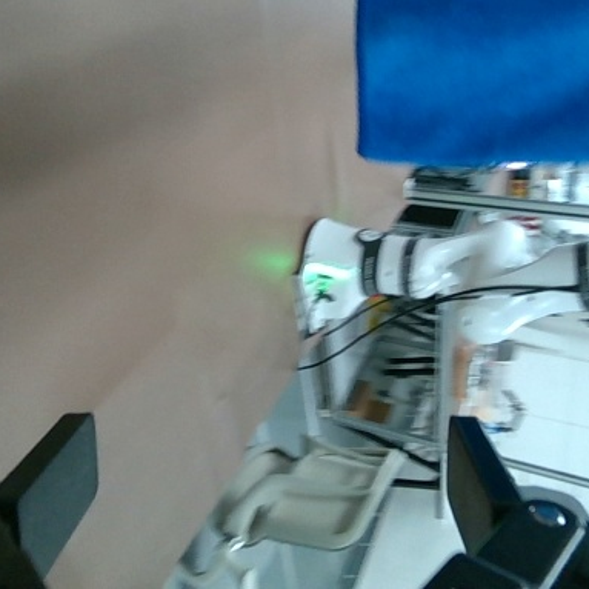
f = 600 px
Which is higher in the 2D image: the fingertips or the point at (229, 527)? the fingertips
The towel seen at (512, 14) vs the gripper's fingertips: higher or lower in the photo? higher
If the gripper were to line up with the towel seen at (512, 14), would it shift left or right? right
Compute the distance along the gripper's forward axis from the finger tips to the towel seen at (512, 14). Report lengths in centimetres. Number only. 15.7
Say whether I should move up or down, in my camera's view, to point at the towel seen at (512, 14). up
